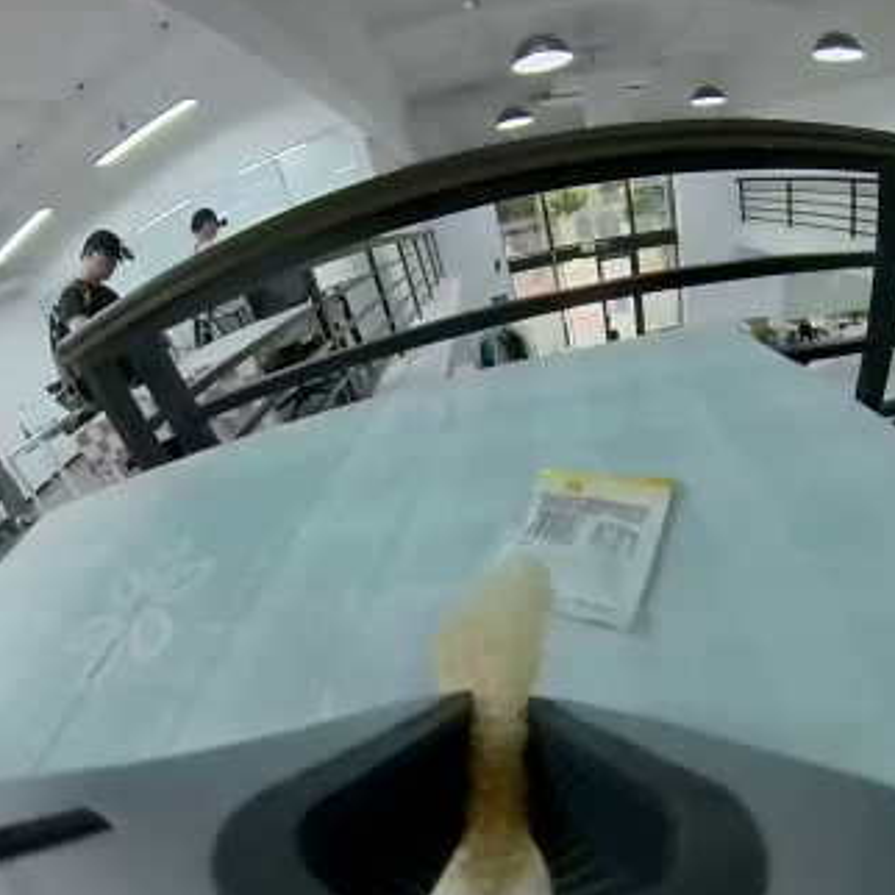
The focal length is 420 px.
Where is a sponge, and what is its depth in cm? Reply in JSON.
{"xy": [493, 693], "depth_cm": 10.2}
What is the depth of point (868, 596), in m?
0.158
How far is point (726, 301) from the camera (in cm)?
489.8
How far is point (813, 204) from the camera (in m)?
4.035
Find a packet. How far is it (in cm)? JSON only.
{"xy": [601, 540], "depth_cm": 22.5}
